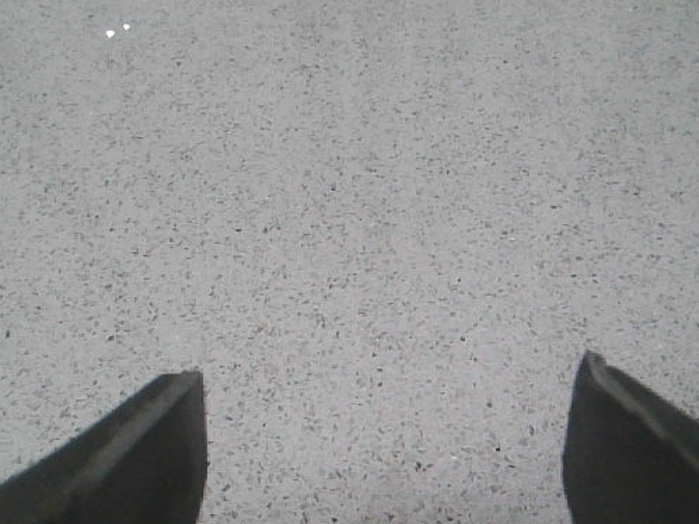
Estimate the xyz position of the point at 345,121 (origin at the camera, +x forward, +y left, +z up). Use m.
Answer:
(0.402, 0.002, 0.083)

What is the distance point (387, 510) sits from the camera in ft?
0.89

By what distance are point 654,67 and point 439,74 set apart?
132 millimetres

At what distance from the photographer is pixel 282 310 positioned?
329 millimetres

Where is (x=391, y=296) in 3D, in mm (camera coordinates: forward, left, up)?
(329, -20, -16)

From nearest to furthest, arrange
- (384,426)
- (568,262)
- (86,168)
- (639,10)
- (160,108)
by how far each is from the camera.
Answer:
(384,426)
(568,262)
(86,168)
(160,108)
(639,10)

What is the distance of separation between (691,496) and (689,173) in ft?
1.07

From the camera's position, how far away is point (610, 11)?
1.466 ft

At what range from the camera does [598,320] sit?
1.032 ft

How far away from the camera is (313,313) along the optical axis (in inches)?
12.86

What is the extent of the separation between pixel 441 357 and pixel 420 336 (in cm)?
1.4

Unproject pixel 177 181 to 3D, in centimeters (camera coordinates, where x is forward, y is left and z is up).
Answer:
(38.2, 9.4, 4.4)

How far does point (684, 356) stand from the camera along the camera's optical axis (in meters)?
0.30

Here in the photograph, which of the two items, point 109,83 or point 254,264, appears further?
point 109,83

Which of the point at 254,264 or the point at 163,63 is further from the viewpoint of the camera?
the point at 163,63

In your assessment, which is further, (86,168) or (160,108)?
(160,108)

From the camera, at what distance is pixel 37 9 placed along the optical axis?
0.48m

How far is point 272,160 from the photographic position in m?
0.39

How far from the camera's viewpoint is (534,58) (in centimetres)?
42.5

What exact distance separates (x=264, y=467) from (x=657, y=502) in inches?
8.67

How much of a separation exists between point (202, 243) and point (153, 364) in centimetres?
6.9

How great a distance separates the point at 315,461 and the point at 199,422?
0.18 metres

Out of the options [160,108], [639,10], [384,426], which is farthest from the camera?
[639,10]
